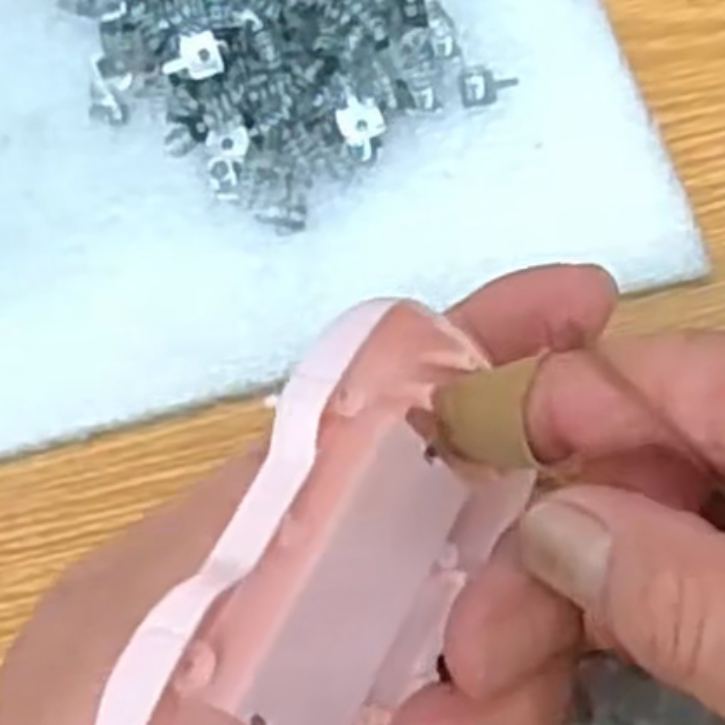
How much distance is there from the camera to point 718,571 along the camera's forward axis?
0.614ft

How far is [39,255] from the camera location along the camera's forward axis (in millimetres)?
308

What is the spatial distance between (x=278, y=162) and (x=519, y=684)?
0.136 meters

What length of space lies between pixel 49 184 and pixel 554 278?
0.135m

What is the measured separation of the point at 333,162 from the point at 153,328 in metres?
0.056

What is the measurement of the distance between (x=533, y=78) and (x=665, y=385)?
0.128 metres

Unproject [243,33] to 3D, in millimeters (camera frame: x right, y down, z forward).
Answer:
(-28, -77, 297)

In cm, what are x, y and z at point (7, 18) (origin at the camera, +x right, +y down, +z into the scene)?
(-9.0, -8.8, 32.5)

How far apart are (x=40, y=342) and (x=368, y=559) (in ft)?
0.392

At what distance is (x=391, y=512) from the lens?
219 millimetres

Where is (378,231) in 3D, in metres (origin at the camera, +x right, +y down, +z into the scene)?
(0.004, -0.031, 0.301)

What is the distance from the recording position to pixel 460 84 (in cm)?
30.6

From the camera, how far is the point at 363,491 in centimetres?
21.5

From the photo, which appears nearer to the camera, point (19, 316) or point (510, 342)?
point (510, 342)

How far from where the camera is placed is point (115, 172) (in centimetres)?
31.1

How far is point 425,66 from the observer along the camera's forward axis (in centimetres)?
30.6

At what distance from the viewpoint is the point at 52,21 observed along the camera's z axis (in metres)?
0.323

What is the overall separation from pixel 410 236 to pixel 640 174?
0.185ft

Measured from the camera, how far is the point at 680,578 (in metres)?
0.188
